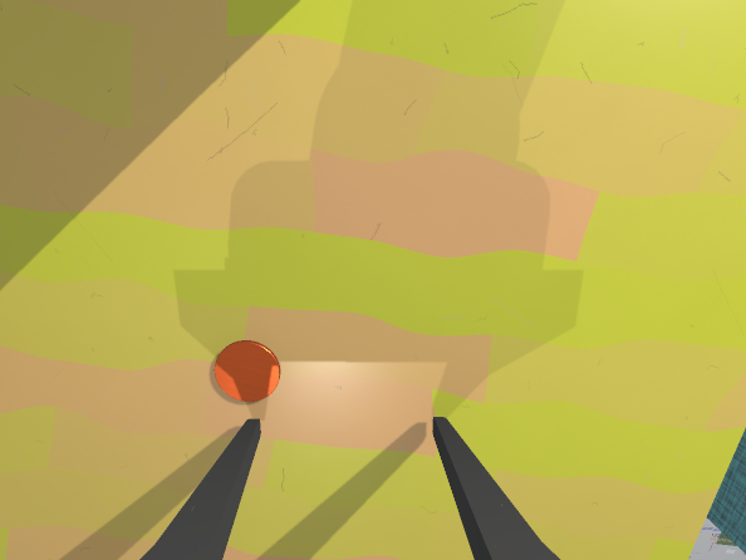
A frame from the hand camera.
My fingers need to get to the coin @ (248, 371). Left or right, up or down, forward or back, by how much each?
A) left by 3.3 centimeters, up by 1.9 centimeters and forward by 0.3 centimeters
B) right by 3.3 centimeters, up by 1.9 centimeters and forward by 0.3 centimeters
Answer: A)
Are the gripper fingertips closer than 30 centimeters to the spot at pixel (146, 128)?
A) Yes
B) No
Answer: A)
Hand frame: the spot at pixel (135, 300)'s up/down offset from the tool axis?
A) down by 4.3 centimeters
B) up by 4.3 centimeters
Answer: B)
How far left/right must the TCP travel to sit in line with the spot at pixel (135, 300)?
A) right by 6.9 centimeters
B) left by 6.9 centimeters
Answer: B)
